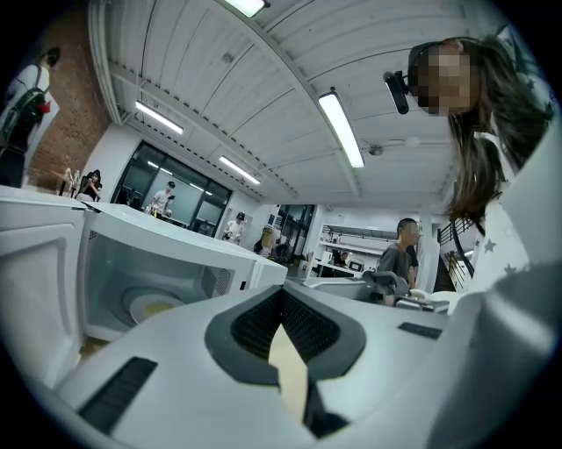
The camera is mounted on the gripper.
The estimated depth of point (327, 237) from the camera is 2.97 m.
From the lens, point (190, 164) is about 3.50 m away.
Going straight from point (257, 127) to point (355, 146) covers 1.74 m.
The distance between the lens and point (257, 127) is 2.16 m.
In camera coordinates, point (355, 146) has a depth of 1.57 m.
